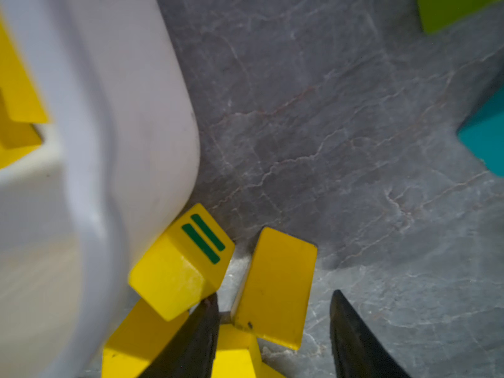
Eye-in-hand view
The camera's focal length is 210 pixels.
The bright yellow painted wooden block at column 143, row 334 lies roughly 2.6 inches from the fingertips.
